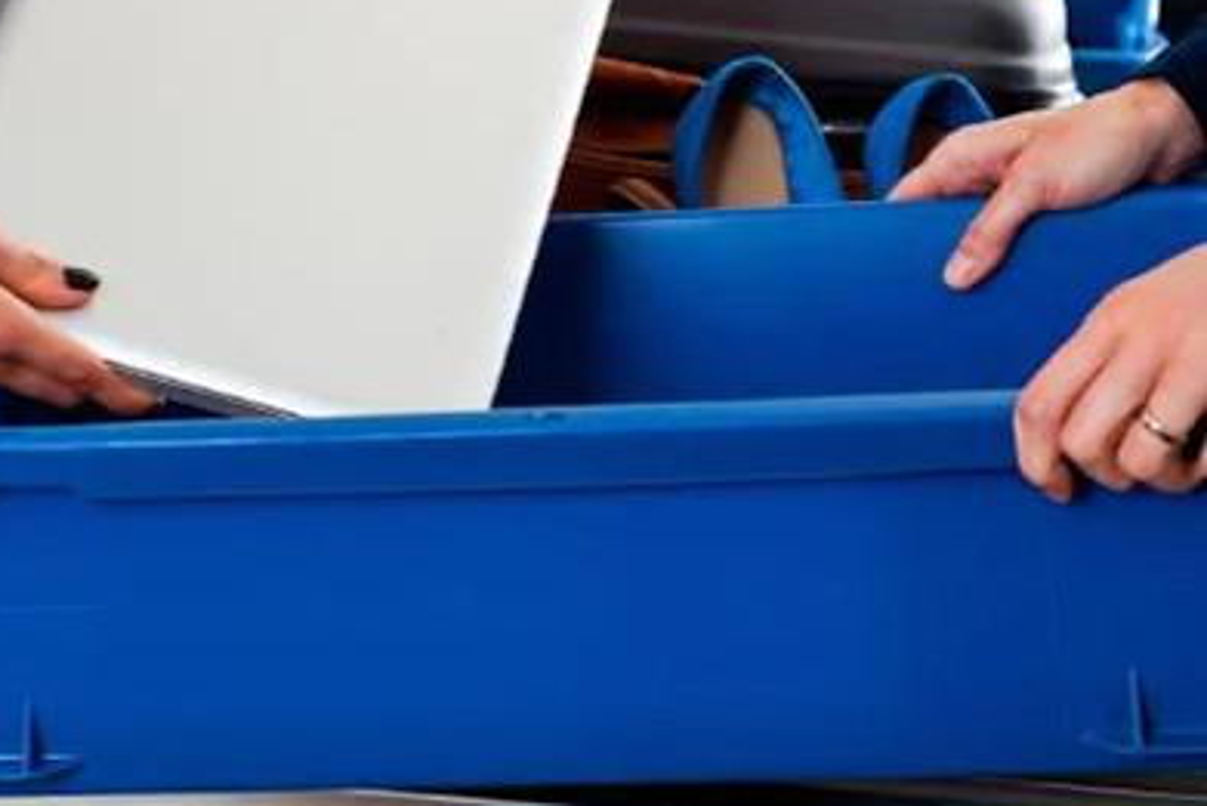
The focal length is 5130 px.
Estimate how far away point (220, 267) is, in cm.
188.7
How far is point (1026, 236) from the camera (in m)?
2.003
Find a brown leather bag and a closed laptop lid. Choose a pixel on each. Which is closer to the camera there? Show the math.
Brown leather bag: at (625, 140), depth: about 274.9 cm
Closed laptop lid: at (291, 94), depth: about 194.7 cm
Depths: 194.7 < 274.9
Closer to the camera: closed laptop lid
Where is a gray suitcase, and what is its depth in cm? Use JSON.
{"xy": [841, 1], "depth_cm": 313.2}
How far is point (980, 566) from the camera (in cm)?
170.2
